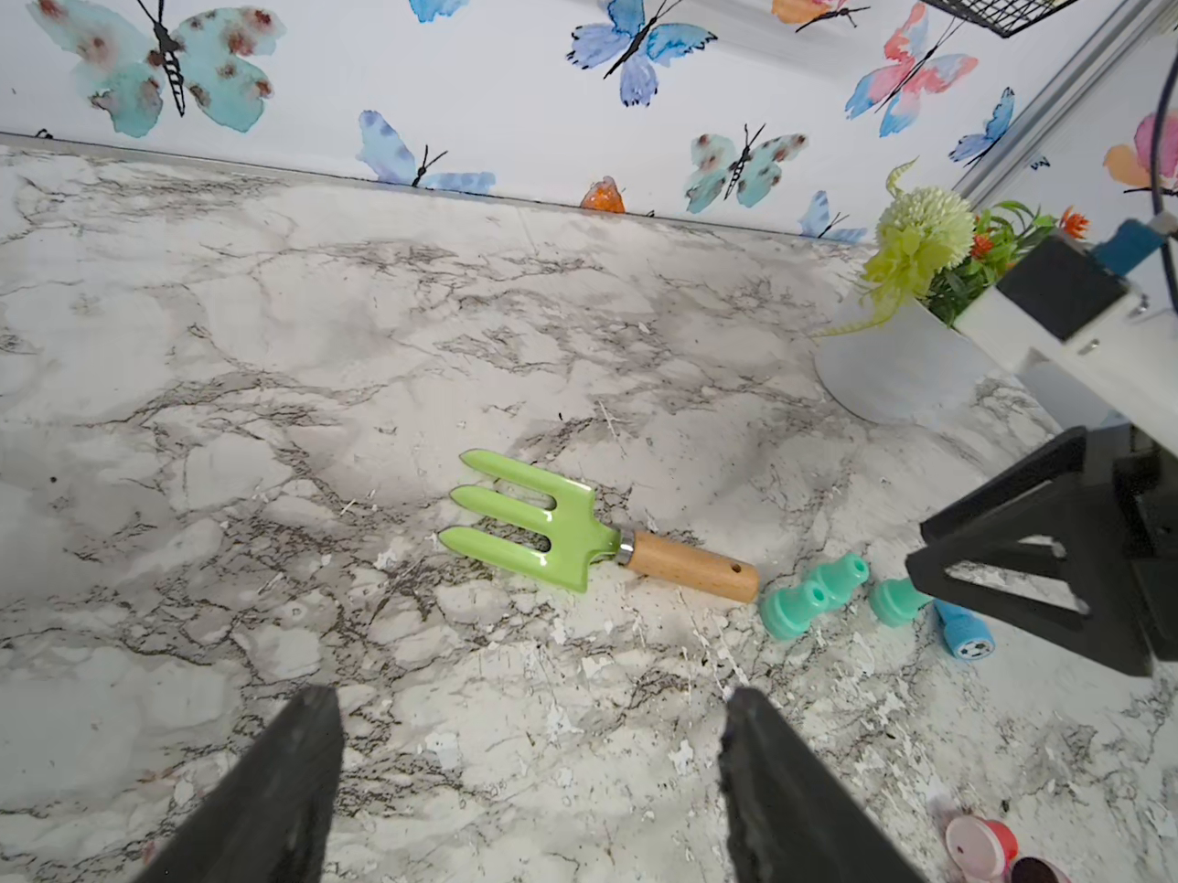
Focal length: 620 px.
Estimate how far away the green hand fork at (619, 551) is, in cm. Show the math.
Physical size ≈ 19.0 cm
Edge pixels: (451, 494), (754, 598)
Apparent size = √((754 - 451)² + (598 - 494)²) = 320 px
Depth = focal length × physical size / apparent size = 620 × 19.0 / 320 = 36.8 cm
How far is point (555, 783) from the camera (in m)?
0.29
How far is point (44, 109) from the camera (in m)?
0.43
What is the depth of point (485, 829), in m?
0.27
